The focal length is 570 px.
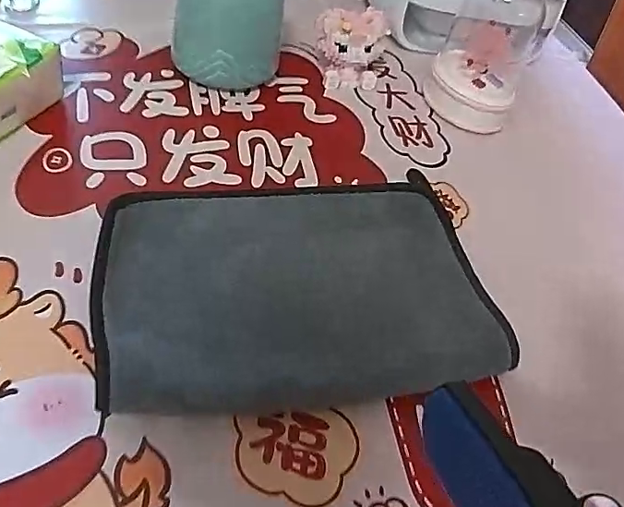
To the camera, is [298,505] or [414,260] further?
[414,260]

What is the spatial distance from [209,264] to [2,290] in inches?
5.99

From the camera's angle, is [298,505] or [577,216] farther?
[577,216]

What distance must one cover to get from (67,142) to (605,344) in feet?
1.70

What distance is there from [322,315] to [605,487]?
0.881 feet

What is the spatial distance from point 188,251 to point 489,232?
278 mm

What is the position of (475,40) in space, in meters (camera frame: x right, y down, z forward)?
(0.184, -0.220, 0.561)

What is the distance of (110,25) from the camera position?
600mm

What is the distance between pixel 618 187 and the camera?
24.36 inches

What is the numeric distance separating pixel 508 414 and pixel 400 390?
9.6 cm

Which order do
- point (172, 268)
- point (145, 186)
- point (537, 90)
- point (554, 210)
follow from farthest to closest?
point (537, 90)
point (554, 210)
point (145, 186)
point (172, 268)

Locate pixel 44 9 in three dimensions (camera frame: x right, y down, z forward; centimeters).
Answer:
(-32.0, -30.5, 60.0)

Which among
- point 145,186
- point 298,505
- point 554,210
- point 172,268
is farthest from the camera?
point 554,210

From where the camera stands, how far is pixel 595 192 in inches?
23.59

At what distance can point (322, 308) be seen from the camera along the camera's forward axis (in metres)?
0.40

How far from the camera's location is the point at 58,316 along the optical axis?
0.36 metres

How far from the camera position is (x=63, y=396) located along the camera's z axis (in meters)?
0.33

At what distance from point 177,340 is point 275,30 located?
0.33 metres

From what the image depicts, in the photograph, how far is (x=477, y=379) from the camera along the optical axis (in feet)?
1.30

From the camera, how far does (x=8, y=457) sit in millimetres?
292

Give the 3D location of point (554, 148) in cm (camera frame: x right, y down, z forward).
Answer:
(29.6, -11.9, 63.2)

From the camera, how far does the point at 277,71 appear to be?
60.0cm

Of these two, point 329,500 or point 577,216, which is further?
point 577,216
